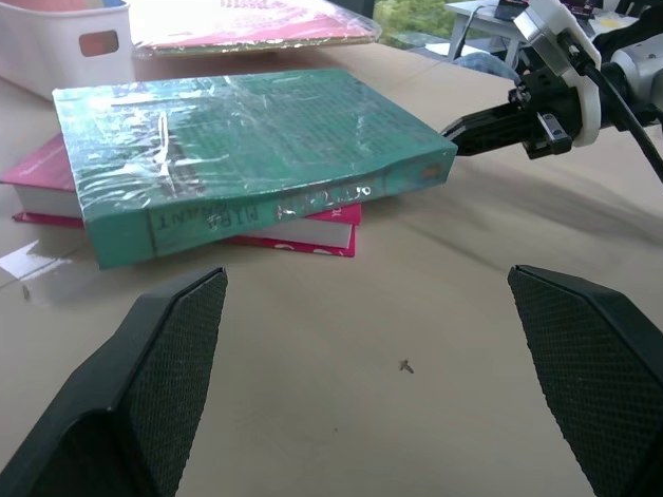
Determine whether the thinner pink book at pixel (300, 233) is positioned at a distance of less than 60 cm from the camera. yes
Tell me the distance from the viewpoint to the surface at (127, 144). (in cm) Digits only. 23.2
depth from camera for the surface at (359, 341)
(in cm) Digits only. 19.8
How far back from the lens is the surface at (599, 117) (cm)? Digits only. 26.9
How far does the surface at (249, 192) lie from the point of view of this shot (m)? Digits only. 0.210
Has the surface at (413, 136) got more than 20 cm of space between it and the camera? yes
